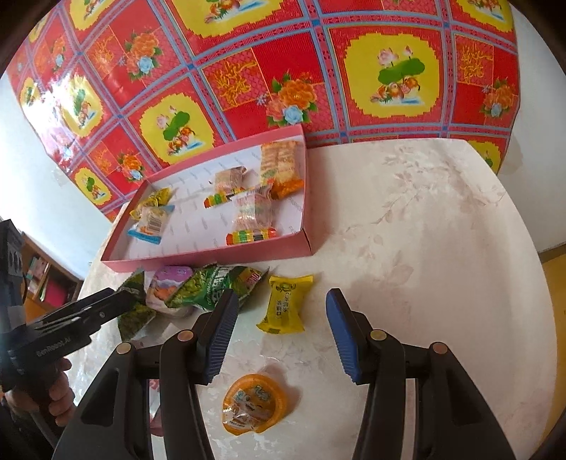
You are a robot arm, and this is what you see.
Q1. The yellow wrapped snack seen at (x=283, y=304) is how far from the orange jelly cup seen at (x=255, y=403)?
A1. Approx. 68 millimetres

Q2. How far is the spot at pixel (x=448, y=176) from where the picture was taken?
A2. Approx. 166 millimetres

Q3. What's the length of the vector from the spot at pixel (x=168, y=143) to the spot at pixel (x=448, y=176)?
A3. Approx. 365 millimetres

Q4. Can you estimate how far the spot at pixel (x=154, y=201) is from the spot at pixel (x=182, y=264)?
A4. Approx. 158 millimetres

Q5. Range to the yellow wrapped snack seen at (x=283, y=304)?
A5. Approx. 135 millimetres

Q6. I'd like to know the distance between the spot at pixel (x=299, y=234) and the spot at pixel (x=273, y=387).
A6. Approx. 103 millimetres

